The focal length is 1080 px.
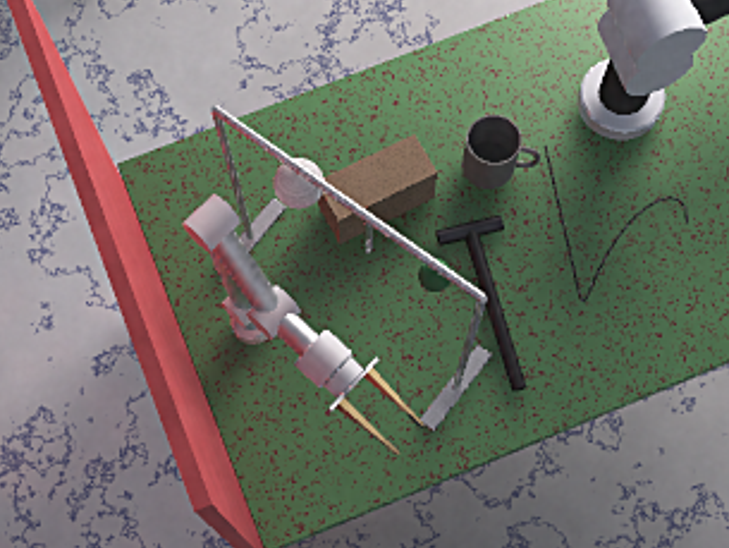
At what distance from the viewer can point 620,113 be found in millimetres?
1866

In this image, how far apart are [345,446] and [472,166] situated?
509 mm

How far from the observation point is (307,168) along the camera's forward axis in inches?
55.38

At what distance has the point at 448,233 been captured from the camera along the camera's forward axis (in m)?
1.804

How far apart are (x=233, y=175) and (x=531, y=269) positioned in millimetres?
538

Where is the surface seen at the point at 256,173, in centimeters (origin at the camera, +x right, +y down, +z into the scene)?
(-18.7, -17.3, 187.4)

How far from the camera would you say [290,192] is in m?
1.404

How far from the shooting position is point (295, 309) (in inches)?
59.10

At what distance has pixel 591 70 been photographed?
6.231 ft

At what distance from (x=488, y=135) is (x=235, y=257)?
2.034 ft

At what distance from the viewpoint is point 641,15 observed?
5.345 ft

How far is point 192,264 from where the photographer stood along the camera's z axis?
5.955 feet

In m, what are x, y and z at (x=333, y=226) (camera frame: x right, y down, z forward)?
(-0.053, -0.079, 1.801)
